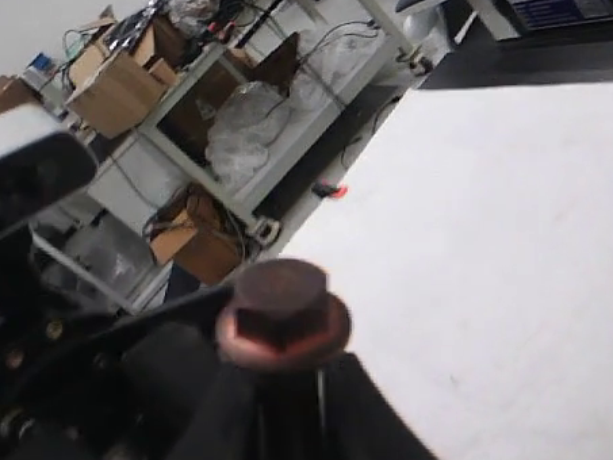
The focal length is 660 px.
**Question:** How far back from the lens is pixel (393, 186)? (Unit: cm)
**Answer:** 66.0 centimetres

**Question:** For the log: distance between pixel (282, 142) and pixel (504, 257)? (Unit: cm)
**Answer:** 262.1 centimetres

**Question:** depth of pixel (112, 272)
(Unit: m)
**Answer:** 3.553 metres

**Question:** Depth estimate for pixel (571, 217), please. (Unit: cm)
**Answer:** 47.1 centimetres

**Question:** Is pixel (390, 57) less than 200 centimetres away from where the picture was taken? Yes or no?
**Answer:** no

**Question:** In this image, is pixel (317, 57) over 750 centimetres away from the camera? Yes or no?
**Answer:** no

